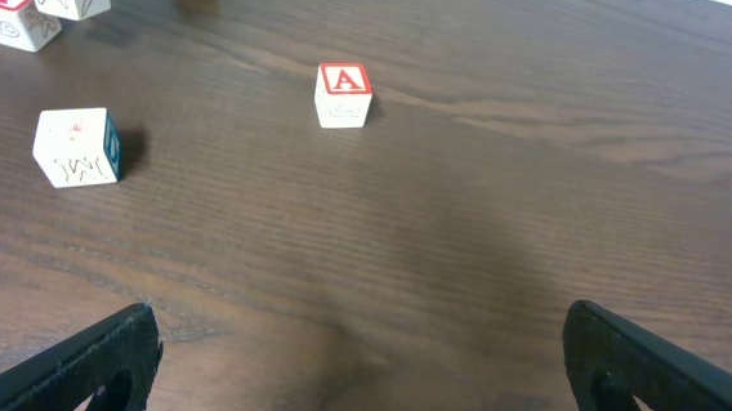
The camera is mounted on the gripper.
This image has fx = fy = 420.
Q1. How far does the camera sit from the drawing @ 4,27? Answer in cm. Round it.
A1. 26

Q2. Moving forward 8 cm along where it's aimed, does the hand stay short of the block @ 76,150? Reply YES or NO.
A2. YES

Q3. To get the tool pointing straight at the drawing @ 4,27, which way do I go and by how much? Answer in cm. Round it. Count left and down as positive.
A3. (+22, -5)

Q4. Lateral offset direction of the block @ 76,150 relative to the TCP: left or right?
A4. left

